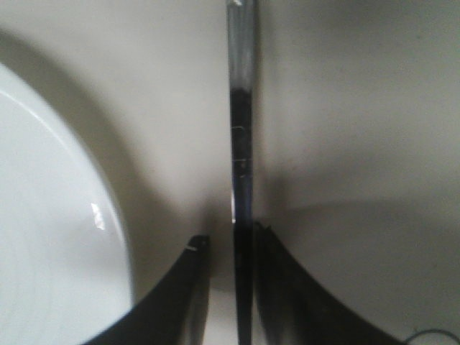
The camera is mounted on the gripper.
Lining up the fingers on the plate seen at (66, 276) means moving them 6.2 centimeters left and 1.3 centimeters down.
The depth at the plate is 13.0 centimeters.
